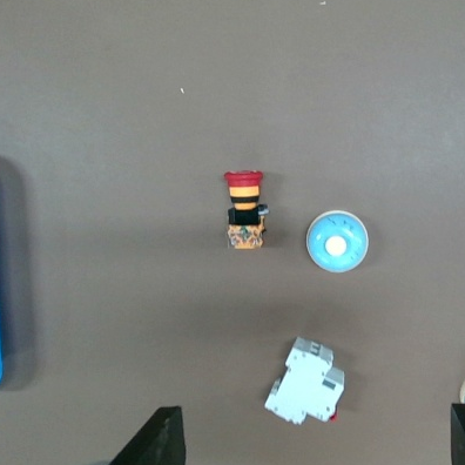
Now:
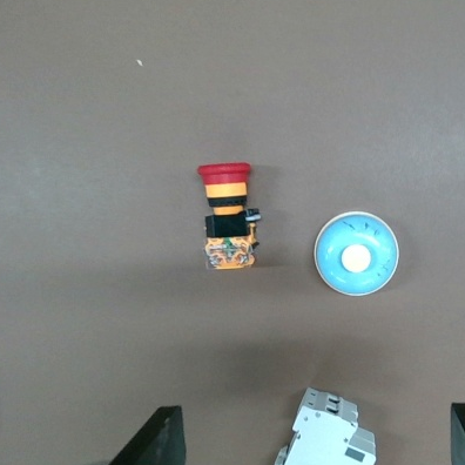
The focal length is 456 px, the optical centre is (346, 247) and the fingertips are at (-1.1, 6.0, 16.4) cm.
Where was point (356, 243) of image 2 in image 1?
[337, 234]
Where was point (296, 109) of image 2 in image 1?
[298, 131]
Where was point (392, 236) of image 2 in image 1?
[364, 230]
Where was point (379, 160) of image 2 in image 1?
[358, 172]
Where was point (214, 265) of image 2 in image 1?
[233, 245]
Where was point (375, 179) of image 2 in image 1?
[354, 186]
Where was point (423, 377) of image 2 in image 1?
[382, 333]
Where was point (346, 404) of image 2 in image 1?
[325, 350]
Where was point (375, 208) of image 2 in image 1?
[353, 208]
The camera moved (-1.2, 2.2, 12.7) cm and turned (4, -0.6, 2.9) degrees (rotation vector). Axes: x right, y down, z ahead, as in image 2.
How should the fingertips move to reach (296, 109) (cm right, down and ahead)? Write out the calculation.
Same point in image 1: (298, 131)
Lens distortion: small
With the camera's turn undone = (298, 131) rotated by (-4, 0.6, -2.9) degrees = (299, 167)
Parallax in y = 167 - 109 = 58 px
Pixels from centre = 167 - 247 = -80 px
Depth = (focal length · move down - pixels from centre · move ahead) / parallax = (456 · 2.2 - (-80) · 12.7) / 58 = (1003.2 - (-1016)) / 58 = 2019.2 / 58 = 34.8 cm
Right of the camera = (x - centre x) · depth / focal length = (296 - 346) · 34.8 / 456 = -3.8 cm
Down from the camera = (y - centre y) · depth / focal length = (109 - 247) · 34.8 / 456 = -10.5 cm
Offset = (right, down, depth) - fingertips = (-3.8, -10.5, 34.8) - (-1.1, 6.0, 16.4) = (-2.7, -16.5, 18.4) cm
Would the fingertips close on that exact spot? no
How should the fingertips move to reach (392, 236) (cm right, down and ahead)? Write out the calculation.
Same point in image 1: (364, 230)
Lens distortion: small
With the camera's turn undone = (364, 230) rotated by (-4, 0.6, -2.9) degrees = (369, 261)
Parallax in y = 261 - 236 = 25 px
Pixels from centre = 261 - 247 = 14 px
Depth = (focal length · move down - pixels from centre · move ahead) / parallax = (456 · 2.2 - 14 · 12.7) / 25 = (1003.2 - 177.8) / 25 = 825.4 / 25 = 33.0 cm
Right of the camera = (x - centre x) · depth / focal length = (392 - 346) · 33.0 / 456 = 3.3 cm
Down from the camera = (y - centre y) · depth / focal length = (236 - 247) · 33.0 / 456 = -0.8 cm
Offset = (right, down, depth) - fingertips = (3.3, -0.8, 33.0) - (-1.1, 6.0, 16.4) = (4.4, -6.8, 16.6) cm
Would the fingertips close on that exact spot? no
